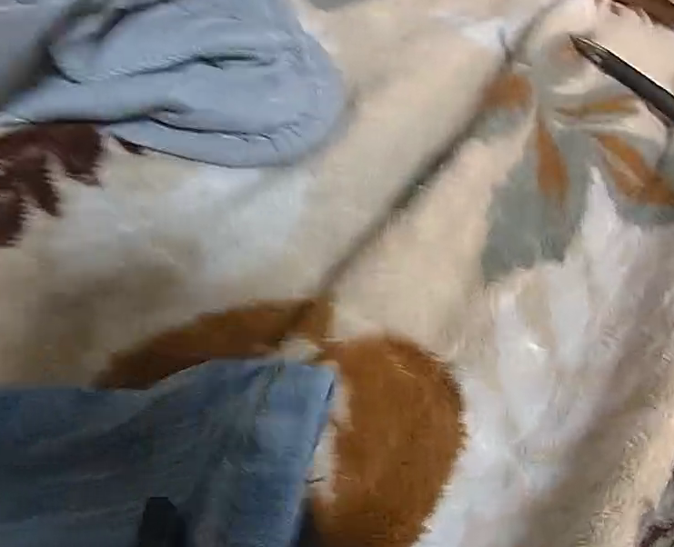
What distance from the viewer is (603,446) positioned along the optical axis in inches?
5.72

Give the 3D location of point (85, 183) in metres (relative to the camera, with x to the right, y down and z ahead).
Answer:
(-0.080, -0.031, 0.168)

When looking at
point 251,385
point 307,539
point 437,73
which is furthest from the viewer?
point 437,73

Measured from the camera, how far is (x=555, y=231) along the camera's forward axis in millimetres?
189

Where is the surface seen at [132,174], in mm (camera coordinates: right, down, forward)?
(-65, -34, 171)

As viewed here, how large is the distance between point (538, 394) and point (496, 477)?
0.029 meters

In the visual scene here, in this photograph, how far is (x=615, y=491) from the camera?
0.439 feet

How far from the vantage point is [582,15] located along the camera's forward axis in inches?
10.28

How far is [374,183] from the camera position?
0.184 meters

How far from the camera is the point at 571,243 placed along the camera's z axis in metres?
0.187

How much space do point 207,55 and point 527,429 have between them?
167 mm

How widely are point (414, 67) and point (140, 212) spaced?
0.127m

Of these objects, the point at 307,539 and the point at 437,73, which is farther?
the point at 437,73

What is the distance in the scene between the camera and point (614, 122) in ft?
0.737

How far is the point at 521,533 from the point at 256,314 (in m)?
0.096

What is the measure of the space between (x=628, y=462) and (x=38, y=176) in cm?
20.4

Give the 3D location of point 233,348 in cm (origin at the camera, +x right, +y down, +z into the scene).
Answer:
(-2.8, 2.0, 15.0)

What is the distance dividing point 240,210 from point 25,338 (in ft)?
0.249

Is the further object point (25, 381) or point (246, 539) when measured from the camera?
point (25, 381)

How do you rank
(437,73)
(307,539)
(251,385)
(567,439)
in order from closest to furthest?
(307,539)
(251,385)
(567,439)
(437,73)

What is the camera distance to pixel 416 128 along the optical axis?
0.659 ft

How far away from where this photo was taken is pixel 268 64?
200 mm

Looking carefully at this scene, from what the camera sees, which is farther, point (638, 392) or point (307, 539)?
point (638, 392)
